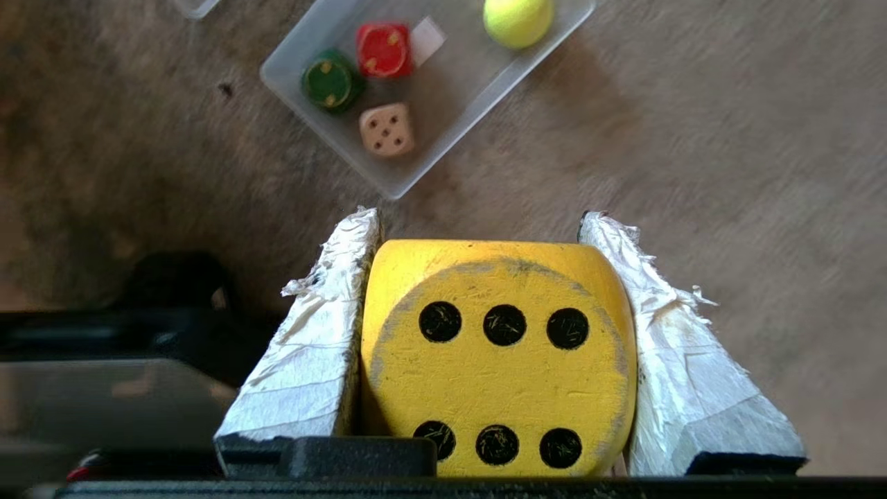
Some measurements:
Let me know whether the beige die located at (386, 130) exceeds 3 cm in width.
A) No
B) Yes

B) Yes

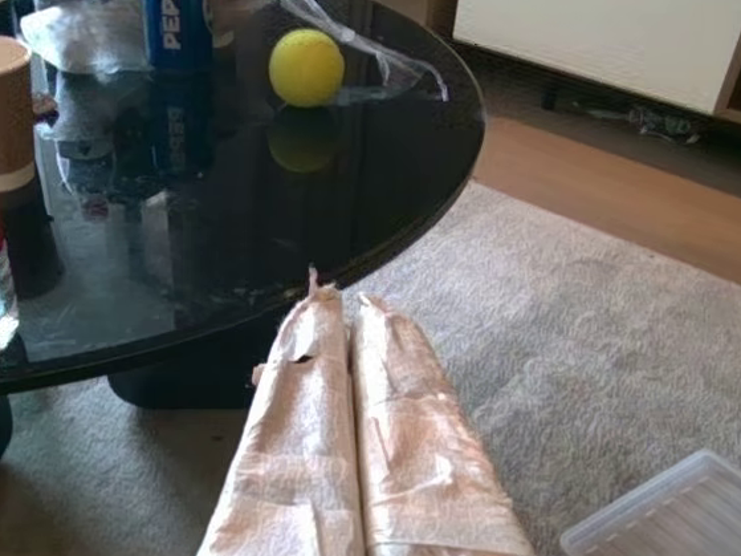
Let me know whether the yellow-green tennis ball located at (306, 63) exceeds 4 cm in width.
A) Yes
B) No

A) Yes

